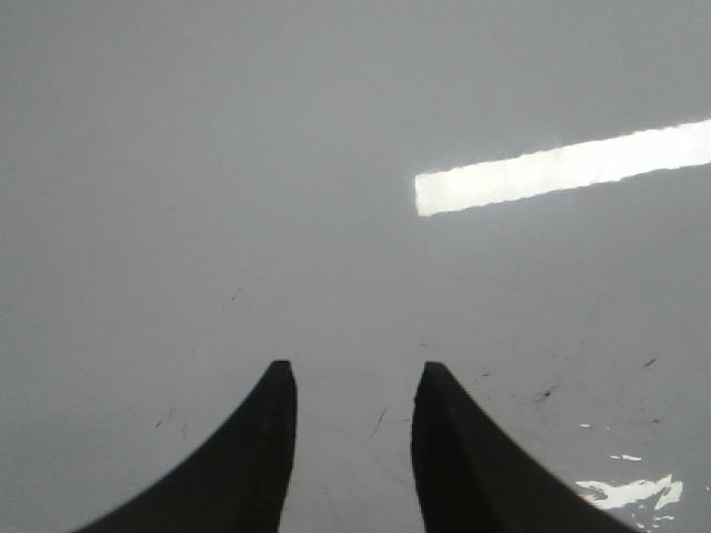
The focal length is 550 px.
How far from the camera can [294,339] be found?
282mm

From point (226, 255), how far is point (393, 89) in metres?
0.139

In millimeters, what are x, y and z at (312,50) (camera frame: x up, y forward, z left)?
(121, 343, 27)

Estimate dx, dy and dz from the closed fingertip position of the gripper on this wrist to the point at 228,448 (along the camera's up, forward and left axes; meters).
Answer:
(0.004, -0.037, 0.018)

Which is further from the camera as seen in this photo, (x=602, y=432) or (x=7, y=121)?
(x=7, y=121)

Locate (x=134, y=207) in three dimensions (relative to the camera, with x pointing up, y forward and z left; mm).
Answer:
(21, 314, 126)

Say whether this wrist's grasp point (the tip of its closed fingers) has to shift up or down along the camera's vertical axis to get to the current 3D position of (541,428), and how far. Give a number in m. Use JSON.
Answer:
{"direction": "down", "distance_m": 0.053}

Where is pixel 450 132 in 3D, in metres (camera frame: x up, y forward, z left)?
(0.064, 0.314, -0.054)

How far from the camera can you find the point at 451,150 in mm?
310

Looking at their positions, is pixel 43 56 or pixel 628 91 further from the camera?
pixel 43 56

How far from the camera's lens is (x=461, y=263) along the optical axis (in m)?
0.287

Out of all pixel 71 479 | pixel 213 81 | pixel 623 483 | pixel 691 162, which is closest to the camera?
pixel 623 483

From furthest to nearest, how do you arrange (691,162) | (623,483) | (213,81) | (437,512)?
(213,81)
(691,162)
(623,483)
(437,512)

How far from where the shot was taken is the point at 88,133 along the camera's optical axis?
334mm

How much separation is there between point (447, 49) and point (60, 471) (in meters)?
0.311

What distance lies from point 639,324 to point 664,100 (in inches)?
5.13

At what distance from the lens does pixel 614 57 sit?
32.1 cm

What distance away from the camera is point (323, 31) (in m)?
0.347

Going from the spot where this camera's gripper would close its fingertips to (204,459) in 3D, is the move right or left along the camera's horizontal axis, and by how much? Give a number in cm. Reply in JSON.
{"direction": "left", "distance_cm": 2.1}

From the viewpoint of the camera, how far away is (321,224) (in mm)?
301

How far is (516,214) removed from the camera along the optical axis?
0.964ft

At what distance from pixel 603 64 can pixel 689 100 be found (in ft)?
0.163

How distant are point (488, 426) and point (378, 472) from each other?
0.186 m

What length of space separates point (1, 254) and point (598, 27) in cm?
36.9

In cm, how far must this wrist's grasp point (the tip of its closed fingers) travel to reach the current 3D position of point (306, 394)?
16.4

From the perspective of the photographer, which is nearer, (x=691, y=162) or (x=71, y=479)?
(x=71, y=479)

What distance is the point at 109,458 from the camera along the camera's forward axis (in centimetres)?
27.0
